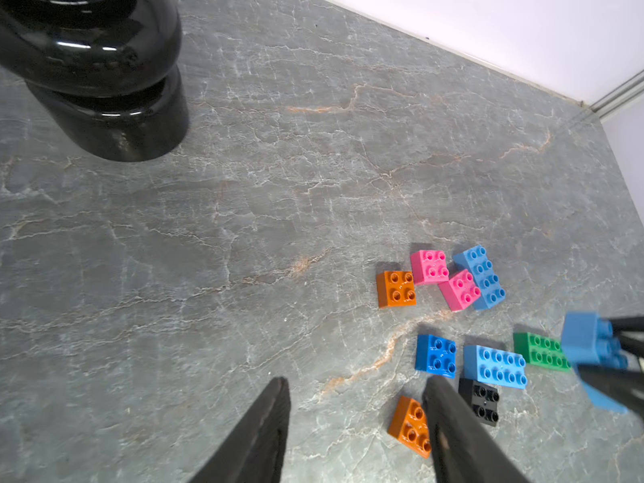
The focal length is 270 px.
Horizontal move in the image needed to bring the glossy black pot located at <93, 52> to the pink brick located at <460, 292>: right.
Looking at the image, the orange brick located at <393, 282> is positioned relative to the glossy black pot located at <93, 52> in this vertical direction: down.
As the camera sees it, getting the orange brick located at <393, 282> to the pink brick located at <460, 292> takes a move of 76 millimeters to the right, 15 millimeters down and 32 millimeters forward.
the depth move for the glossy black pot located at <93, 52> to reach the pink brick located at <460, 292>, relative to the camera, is farther
